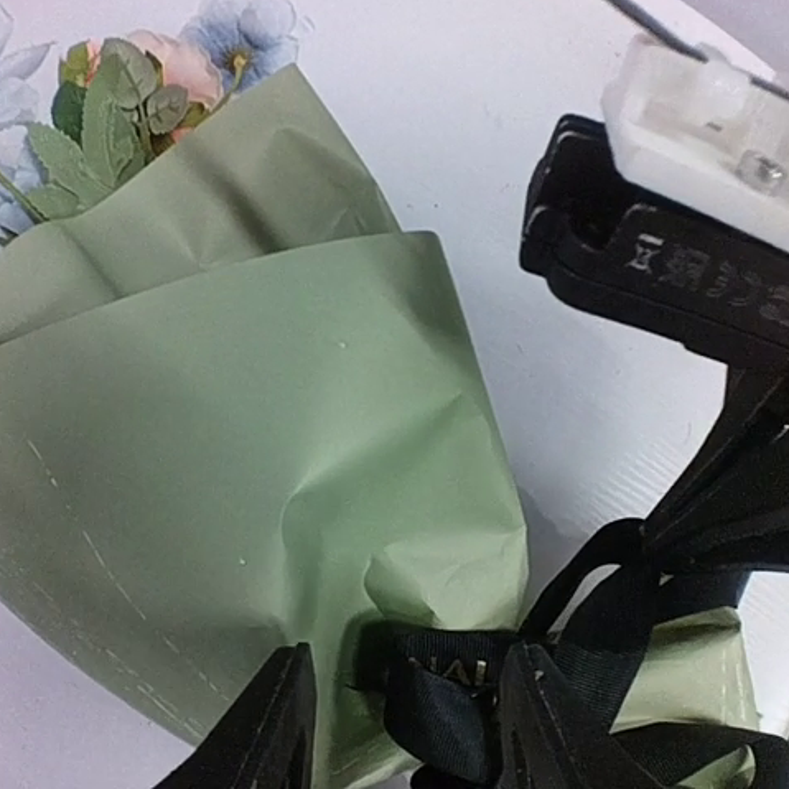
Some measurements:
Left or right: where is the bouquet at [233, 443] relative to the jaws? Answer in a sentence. Relative to the gripper, the bouquet at [233, 443] is on the left.
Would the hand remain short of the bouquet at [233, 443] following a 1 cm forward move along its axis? Yep
